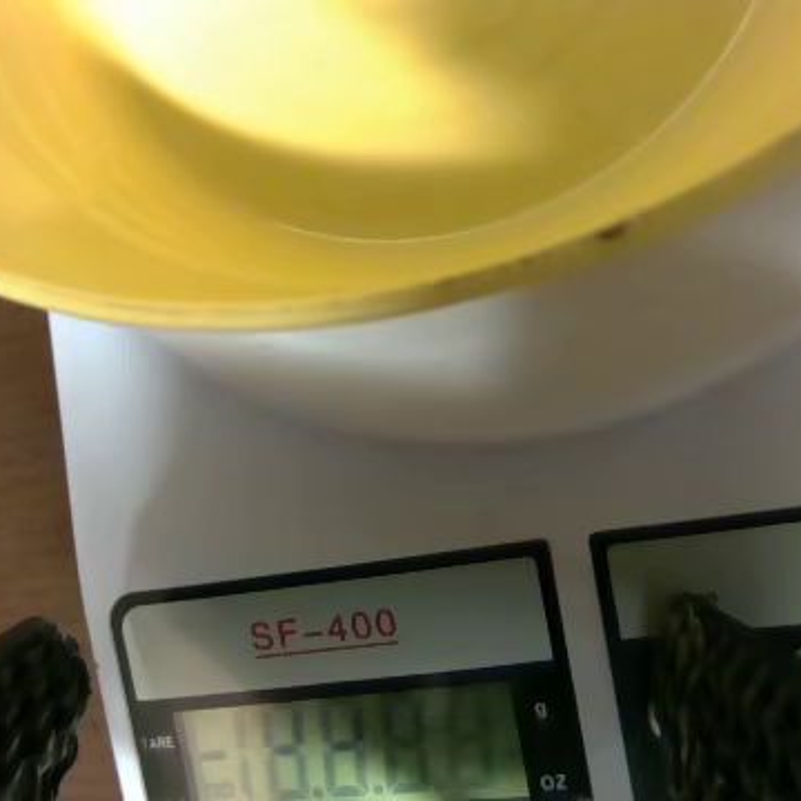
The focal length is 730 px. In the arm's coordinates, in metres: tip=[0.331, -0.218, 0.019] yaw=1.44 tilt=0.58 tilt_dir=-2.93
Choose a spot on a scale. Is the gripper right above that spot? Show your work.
Scale: pixel (370, 610)
Where the gripper would land: (375, 641)
Offset right in the picture ≈ -0.001 m
Offset up in the picture ≈ 0.004 m
Picture right, in the arm's axes = (cos(yaw), sin(yaw)) = (cos(1.44), sin(1.44)) = (0.130, 0.991)
Picture up, in the arm's axes = (-sin(yaw), cos(yaw)) = (-0.991, 0.130)
Move = offset right × picture right + offset up × picture up = -0.001 × (0.130, 0.991) + 0.004 × (-0.991, 0.130) = (-0.004, 0.000) m
Target = tip + move = (0.331, -0.218) + (-0.004, 0.000) = (0.327, -0.218) m
Distance to move = √((-0.004)² + 0.000²) = 0.004 m
Lined up (within 0.02 m)? 0.004 < 0.02, so yes
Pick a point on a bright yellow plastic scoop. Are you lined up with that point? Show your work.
Bright yellow plastic scoop: pixel (181, 163)
Where the gripper would land: (375, 641)
Offset right in the picture ≈ -0.021 m
Offset up in the picture ≈ 0.064 m
Picture right, in the arm's axes = (cos(yaw), sin(yaw)) = (cos(1.44), sin(1.44)) = (0.130, 0.991)
Picture up, in the arm's axes = (-sin(yaw), cos(yaw)) = (-0.991, 0.130)
Move = offset right × picture right + offset up × picture up = -0.021 × (0.130, 0.991) + 0.064 × (-0.991, 0.130) = (-0.066, -0.012) m
Target = tip + move = (0.331, -0.218) + (-0.066, -0.012) = (0.265, -0.230) m
Distance to move = √((-0.066)² + (-0.012)²) = 0.067 m
Lined up (within 0.02 m)? 0.067 ≥ 0.02, so no
